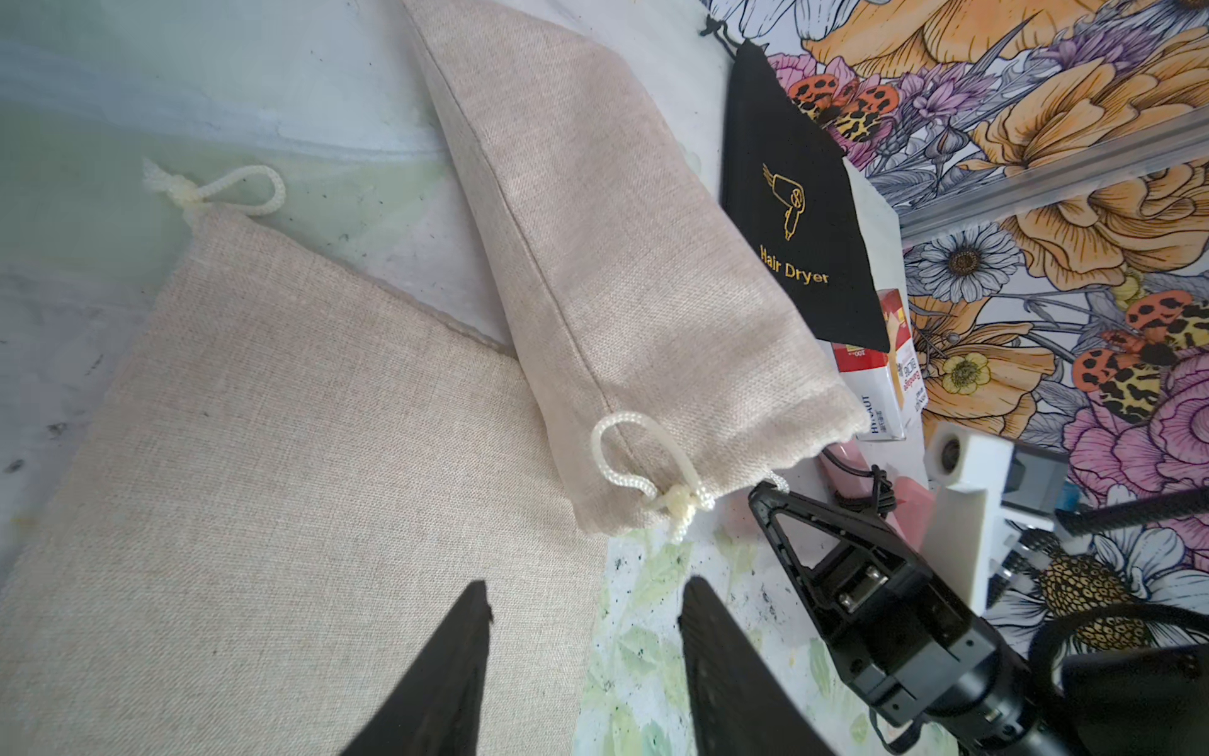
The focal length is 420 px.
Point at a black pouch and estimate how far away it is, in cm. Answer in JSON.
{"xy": [787, 190], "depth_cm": 42.9}
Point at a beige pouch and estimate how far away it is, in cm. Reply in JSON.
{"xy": [652, 319], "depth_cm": 15.0}
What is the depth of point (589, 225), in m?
0.165
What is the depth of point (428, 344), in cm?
18.5
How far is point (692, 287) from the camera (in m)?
0.148
